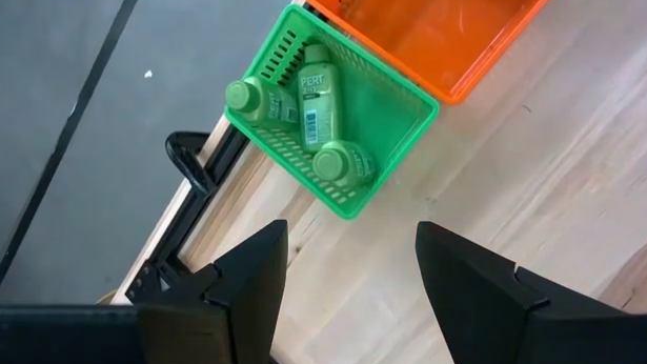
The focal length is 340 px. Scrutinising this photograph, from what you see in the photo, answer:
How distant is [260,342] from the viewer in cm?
7.8

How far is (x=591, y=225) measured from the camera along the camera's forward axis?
26.3 centimetres

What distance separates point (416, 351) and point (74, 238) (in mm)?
1936

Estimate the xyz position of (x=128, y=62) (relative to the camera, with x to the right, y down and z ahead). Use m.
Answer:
(-0.875, -0.537, 1.518)

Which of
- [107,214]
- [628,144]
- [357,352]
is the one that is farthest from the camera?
[107,214]

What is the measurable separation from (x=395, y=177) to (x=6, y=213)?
7.942 feet

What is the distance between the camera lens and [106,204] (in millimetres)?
1609

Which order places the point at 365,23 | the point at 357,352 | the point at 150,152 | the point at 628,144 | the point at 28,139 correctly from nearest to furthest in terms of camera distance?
the point at 628,144 < the point at 365,23 < the point at 357,352 < the point at 150,152 < the point at 28,139

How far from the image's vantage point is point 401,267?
0.316m

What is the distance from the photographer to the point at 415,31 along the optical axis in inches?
11.71

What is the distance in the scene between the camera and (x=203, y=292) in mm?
62

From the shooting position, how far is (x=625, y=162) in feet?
0.833

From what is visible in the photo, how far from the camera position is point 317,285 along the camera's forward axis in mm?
345

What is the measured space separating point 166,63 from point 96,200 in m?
0.756

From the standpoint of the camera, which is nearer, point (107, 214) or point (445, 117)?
point (445, 117)

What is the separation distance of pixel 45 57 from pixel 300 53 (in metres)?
2.020

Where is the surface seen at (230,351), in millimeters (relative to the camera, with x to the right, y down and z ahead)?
(-17, 30, 60)

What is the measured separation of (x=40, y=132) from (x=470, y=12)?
216.5 centimetres

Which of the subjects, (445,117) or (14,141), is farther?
(14,141)

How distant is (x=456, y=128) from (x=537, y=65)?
7.7 cm

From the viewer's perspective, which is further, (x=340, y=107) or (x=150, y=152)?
(x=150, y=152)

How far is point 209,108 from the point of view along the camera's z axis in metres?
1.384

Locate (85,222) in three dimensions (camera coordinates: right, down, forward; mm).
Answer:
(-1175, 200, 1663)
